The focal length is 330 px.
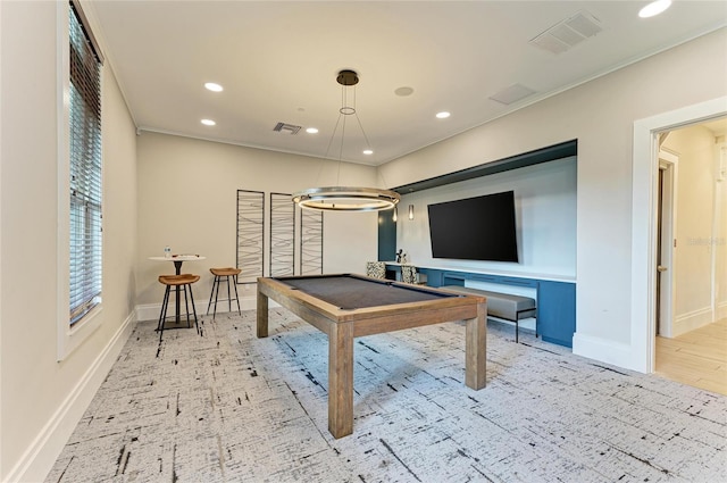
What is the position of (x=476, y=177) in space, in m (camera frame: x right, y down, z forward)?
(1.79, -1.01, 5.18)

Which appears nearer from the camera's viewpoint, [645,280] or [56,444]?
[56,444]

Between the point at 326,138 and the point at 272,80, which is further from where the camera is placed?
the point at 326,138

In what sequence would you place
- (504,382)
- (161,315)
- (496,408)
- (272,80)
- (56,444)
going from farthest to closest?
1. (161,315)
2. (272,80)
3. (504,382)
4. (496,408)
5. (56,444)

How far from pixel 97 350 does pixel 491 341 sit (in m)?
3.87

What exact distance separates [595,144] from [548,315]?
191 cm

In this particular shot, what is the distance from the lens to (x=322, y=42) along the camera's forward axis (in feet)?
8.96

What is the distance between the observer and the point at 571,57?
2.96 m

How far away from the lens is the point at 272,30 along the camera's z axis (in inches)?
102

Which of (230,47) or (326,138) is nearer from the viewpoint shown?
(230,47)

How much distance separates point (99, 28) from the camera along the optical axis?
259cm

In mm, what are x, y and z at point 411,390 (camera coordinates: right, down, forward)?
(382, 1177, 2584)

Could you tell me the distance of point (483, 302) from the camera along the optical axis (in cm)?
269

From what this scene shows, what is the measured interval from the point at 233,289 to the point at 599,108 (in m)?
5.42

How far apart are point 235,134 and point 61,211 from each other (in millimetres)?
3585

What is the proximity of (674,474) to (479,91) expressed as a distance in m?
3.44

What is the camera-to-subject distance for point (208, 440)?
191cm

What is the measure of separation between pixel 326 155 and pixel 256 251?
7.28 ft

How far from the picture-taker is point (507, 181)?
15.6 feet

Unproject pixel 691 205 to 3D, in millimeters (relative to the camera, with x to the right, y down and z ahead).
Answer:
(4368, -484, 4355)

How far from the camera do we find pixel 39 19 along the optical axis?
63.4 inches

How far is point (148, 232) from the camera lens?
4.85 metres

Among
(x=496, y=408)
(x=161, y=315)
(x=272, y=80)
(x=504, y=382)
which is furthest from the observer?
(x=161, y=315)
